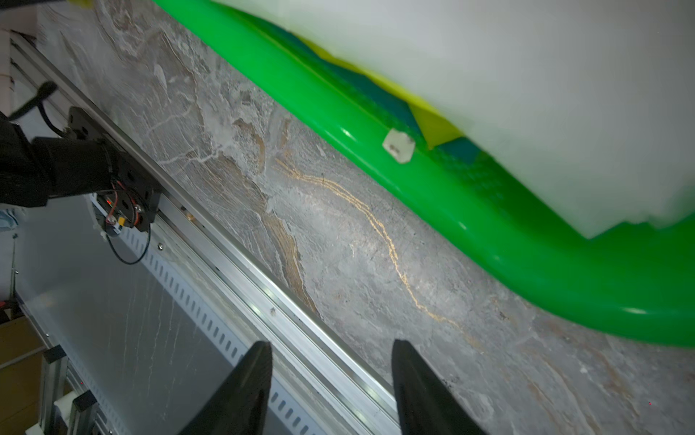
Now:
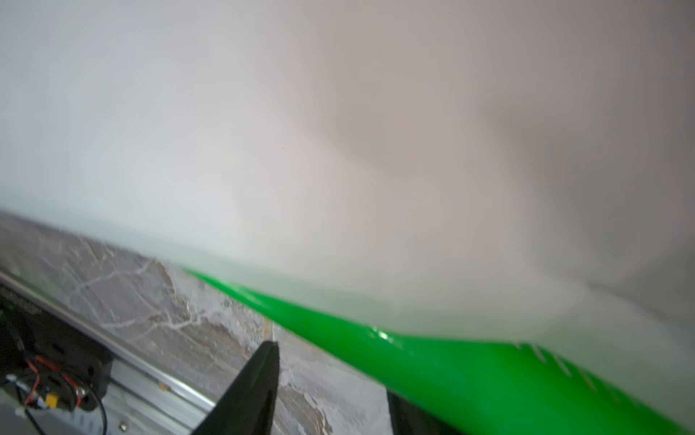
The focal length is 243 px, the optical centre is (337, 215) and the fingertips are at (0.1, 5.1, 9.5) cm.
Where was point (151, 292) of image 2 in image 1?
[190, 131]
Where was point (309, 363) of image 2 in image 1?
[288, 190]
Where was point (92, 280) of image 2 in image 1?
[157, 124]
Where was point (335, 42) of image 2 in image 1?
out of view
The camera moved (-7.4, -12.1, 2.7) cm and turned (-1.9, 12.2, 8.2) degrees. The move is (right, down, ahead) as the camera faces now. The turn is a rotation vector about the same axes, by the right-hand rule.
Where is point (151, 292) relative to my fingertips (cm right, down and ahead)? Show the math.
Match in image 1: (190, 131)
Lens distortion: small, but non-square pixels can throw off triangulation
Depth ≈ 19.2 cm
Right of the camera ≈ -14.6 cm
Down from the camera ≈ 5.6 cm
From the fingertips = (right, down, depth) - fingertips = (-14.6, 5.6, 19.2) - (0.1, 5.1, 9.5) = (-14.7, 0.5, 9.7) cm
Would closing now pinch that exact spot? no
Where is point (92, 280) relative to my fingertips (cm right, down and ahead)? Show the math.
Match in image 1: (157, 124)
Lens distortion: small, but non-square pixels can throw off triangulation
Depth ≈ 19.9 cm
Right of the camera ≈ -20.0 cm
Down from the camera ≈ 5.0 cm
From the fingertips = (right, down, depth) - fingertips = (-20.0, 5.0, 19.9) - (0.1, 5.1, 9.5) = (-20.1, -0.1, 10.4) cm
Would closing now pinch that exact spot? no
